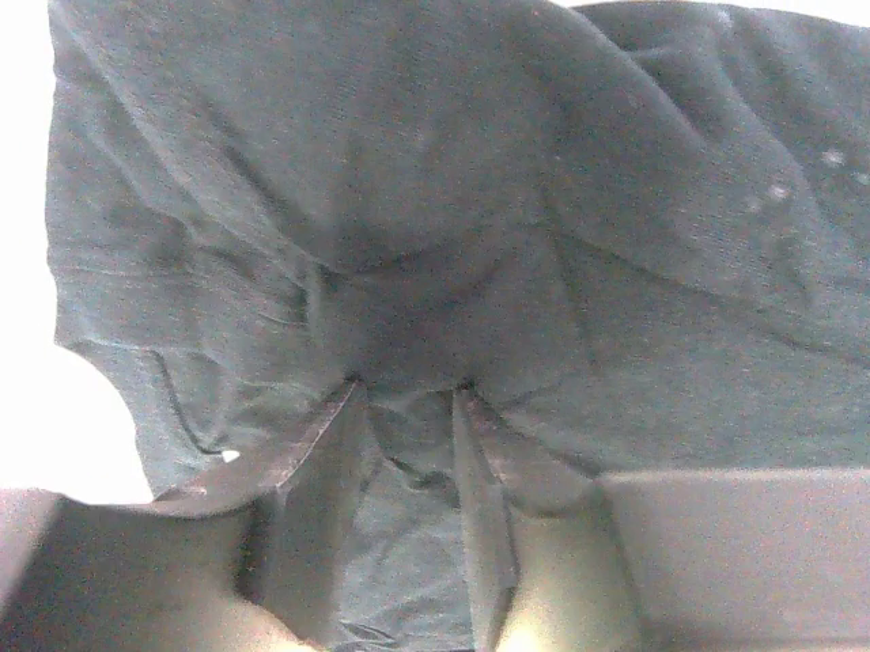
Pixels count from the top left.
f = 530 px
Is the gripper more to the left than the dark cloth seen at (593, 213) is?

Yes

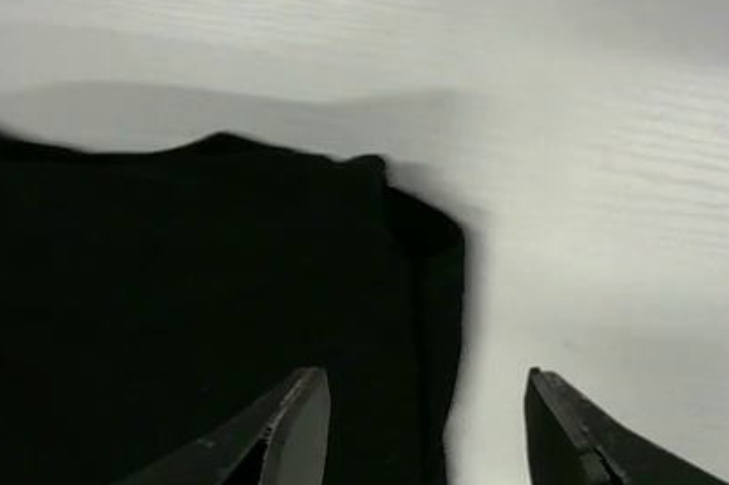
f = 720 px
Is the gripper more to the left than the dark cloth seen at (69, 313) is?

No

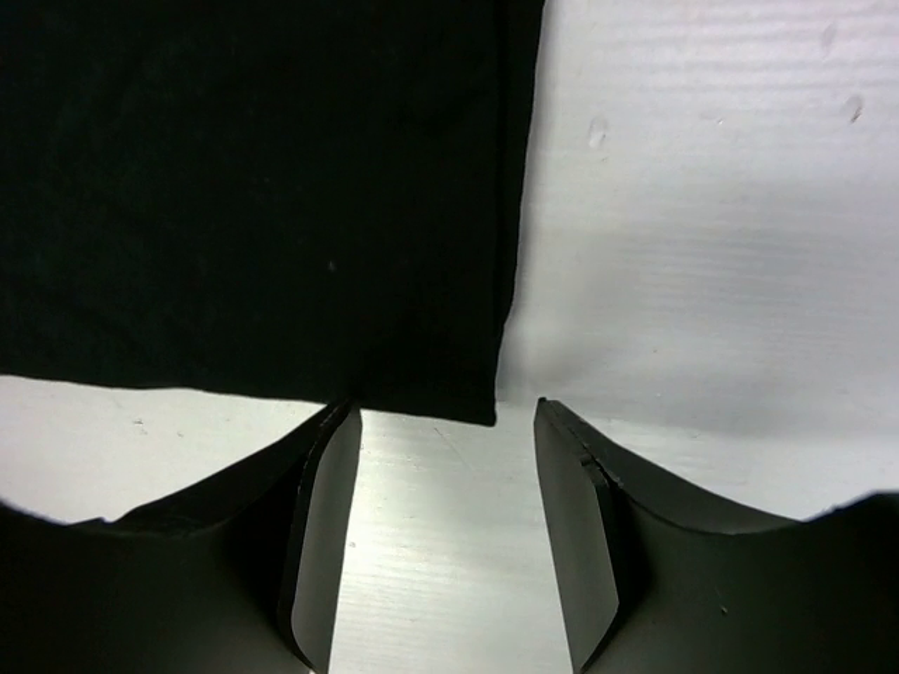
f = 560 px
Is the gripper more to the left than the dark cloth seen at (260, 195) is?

No

